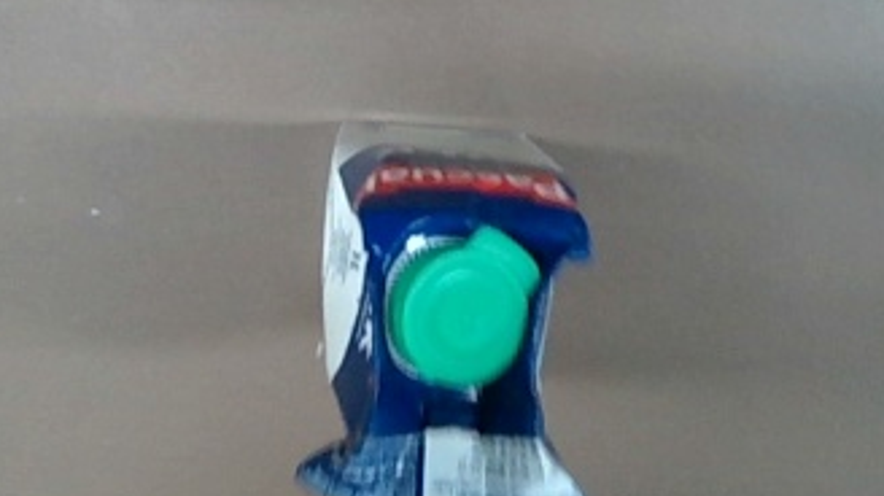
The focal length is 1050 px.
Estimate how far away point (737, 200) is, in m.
0.429
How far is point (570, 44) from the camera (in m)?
0.416
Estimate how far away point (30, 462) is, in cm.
44.3
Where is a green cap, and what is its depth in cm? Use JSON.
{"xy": [459, 297], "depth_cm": 23.2}
